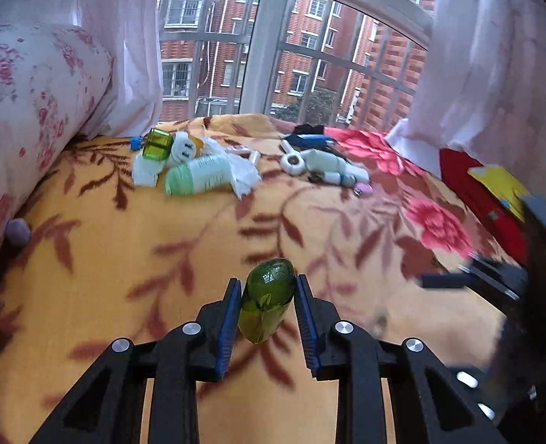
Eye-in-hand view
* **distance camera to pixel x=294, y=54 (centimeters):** 54.8
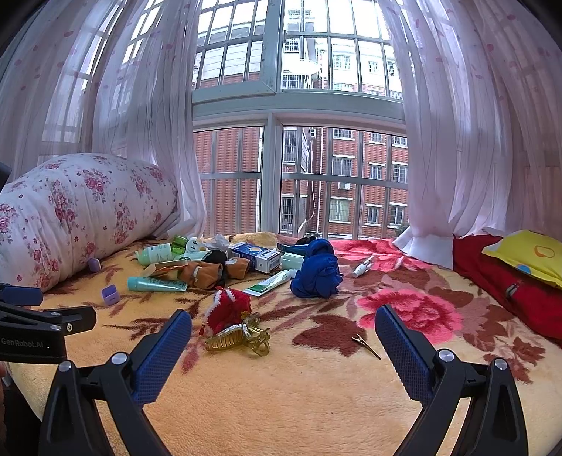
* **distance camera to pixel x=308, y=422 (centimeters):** 12.7
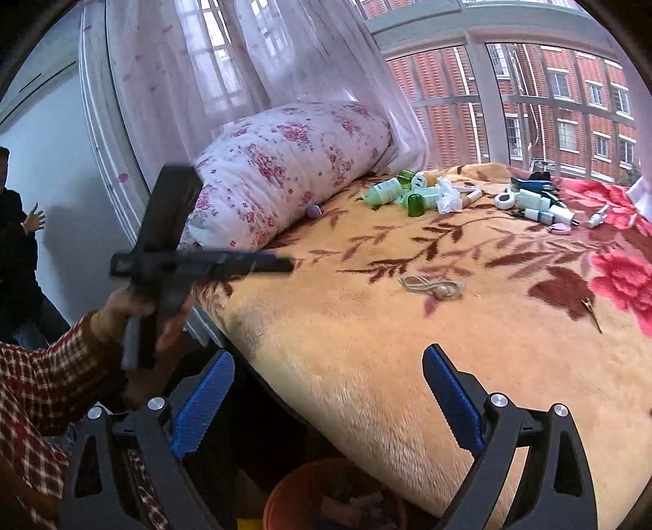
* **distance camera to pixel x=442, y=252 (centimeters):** 34.7
